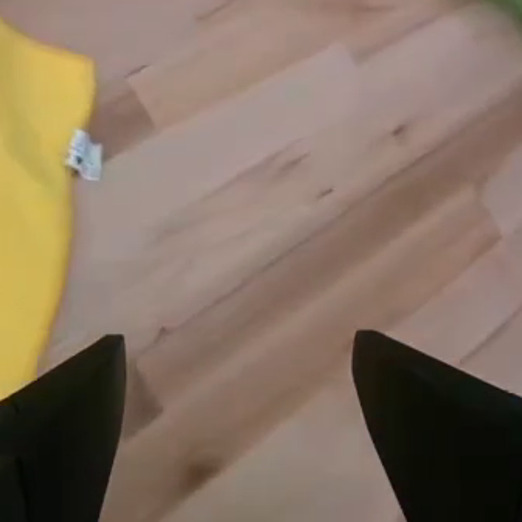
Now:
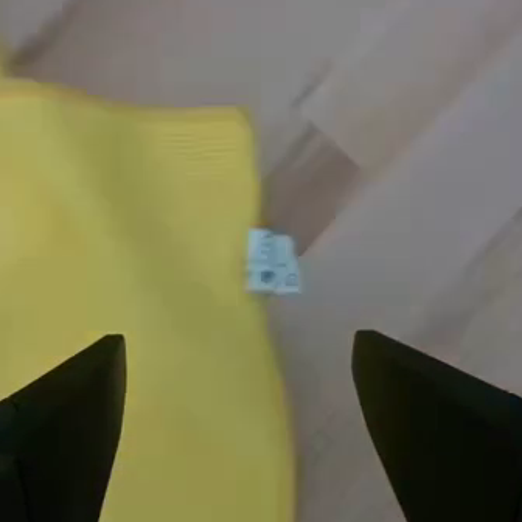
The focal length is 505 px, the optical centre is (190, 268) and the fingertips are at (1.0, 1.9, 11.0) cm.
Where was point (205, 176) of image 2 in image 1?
[58, 89]
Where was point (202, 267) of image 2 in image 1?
[39, 140]
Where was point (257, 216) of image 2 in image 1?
[83, 124]
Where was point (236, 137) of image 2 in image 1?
[85, 73]
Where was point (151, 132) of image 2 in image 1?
[31, 50]
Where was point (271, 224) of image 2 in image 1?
[91, 133]
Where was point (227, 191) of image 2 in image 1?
[69, 103]
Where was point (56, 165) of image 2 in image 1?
out of view
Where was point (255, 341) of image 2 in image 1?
[60, 196]
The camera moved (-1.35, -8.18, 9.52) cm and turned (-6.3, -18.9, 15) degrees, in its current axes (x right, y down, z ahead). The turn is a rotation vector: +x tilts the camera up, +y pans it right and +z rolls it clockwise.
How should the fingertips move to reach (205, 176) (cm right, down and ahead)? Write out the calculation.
Same point in image 1: (58, 89)
Lens distortion: small
Without the rotation = (58, 89) rotated by (6.3, 18.9, -15) degrees = (175, 53)
Shift in y = 53 - 176 = -123 px
Pixels from centre = 53 - 268 = -215 px
Depth = (focal length × move down - pixels from centre × move ahead) / shift = (505 × (-8.18) - (-215) × 9.52) / (-123) = (-4130.9 - (-2046.8)) / (-123) = -2084.1 / (-123) = 16.9 cm
Right of the camera = (x - centre x) × depth / focal length = (205 - 190) × 16.9 / 505 = 0.5 cm
Down from the camera = (y - centre y) × depth / focal length = (176 - 268) × 16.9 / 505 = -3.1 cm
Offset = (right, down, depth) - fingertips = (0.5, -3.1, 16.9) - (1.0, 1.9, 11.0) = (-0.5, -5.0, 5.9) cm
Would the fingertips close on that exact spot? no
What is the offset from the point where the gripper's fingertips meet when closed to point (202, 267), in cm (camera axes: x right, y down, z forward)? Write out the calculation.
Same point in image 1: (39, 140)
Lens distortion: small
Without the rotation = (39, 140) rotated by (6.3, 18.9, -15) degrees = (172, 109)
Shift in y = 109 - 267 = -158 px
Pixels from centre = 109 - 268 = -159 px
Depth = (focal length × move down - pixels from centre × move ahead) / shift = (505 × (-8.18) - (-159) × 9.52) / (-158) = (-4130.9 - (-1513.68)) / (-158) = -2617.22 / (-158) = 16.6 cm
Right of the camera = (x - centre x) × depth / focal length = (202 - 190) × 16.6 / 505 = 0.4 cm
Down from the camera = (y - centre y) × depth / focal length = (267 - 268) × 16.6 / 505 = 0.0 cm
Offset = (right, down, depth) - fingertips = (0.4, 0.0, 16.6) - (1.0, 1.9, 11.0) = (-0.6, -1.9, 5.6) cm
Would the fingertips close on that exact spot? no
